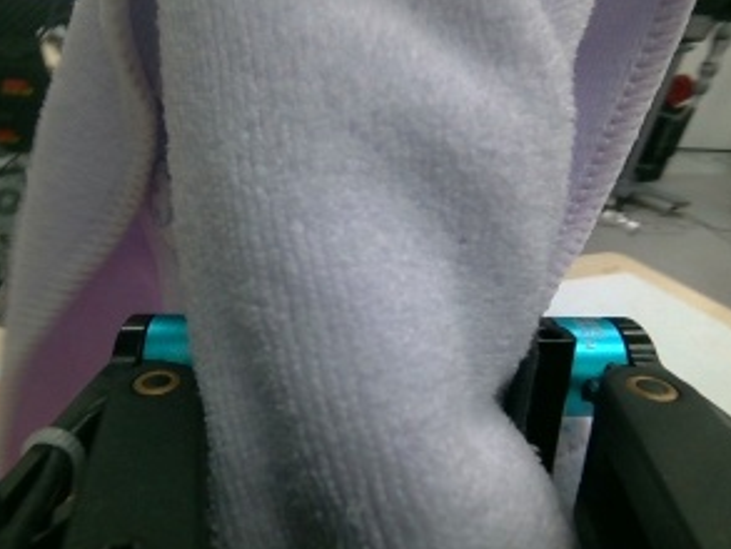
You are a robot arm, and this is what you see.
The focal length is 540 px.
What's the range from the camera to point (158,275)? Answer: 10.2 cm
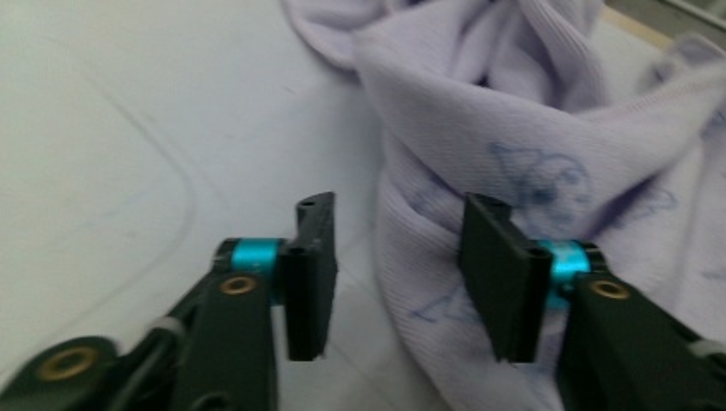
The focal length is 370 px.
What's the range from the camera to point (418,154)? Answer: 10.3 cm
